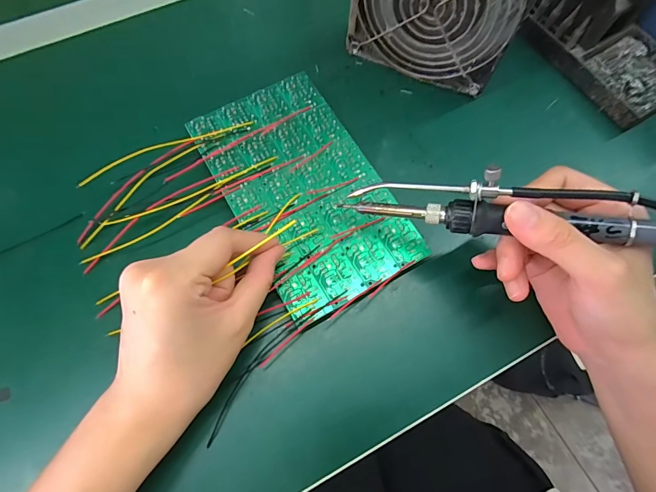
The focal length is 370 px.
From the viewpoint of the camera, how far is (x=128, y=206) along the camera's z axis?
25.2 centimetres

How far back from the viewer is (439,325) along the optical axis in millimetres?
250

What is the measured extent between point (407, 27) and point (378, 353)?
0.784 ft

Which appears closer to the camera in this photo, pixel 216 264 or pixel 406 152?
pixel 216 264

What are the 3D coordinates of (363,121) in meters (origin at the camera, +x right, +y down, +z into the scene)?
(0.028, -0.100, 0.302)

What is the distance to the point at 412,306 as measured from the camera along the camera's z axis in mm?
253

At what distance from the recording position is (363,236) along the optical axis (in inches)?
9.88

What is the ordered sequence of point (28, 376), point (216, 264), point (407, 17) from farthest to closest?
point (407, 17) > point (28, 376) > point (216, 264)

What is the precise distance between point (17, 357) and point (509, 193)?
1.025 feet

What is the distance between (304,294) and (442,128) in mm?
179

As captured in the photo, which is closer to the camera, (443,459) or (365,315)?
(365,315)

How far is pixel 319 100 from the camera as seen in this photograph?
28.6cm

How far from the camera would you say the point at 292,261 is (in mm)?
241

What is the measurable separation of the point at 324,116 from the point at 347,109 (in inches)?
1.23

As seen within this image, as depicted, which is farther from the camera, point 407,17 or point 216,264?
point 407,17

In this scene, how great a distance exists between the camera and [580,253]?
185 millimetres

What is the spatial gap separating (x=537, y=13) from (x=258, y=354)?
1.169 ft

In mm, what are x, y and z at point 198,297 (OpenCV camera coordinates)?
(-62, 25, 175)

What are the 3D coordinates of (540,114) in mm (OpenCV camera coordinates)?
(173, -107, 311)

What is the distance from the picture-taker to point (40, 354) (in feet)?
0.766

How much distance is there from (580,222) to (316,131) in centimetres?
17.7

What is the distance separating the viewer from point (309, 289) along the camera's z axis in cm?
23.6

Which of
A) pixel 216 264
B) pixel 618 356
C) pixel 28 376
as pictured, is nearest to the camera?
pixel 216 264
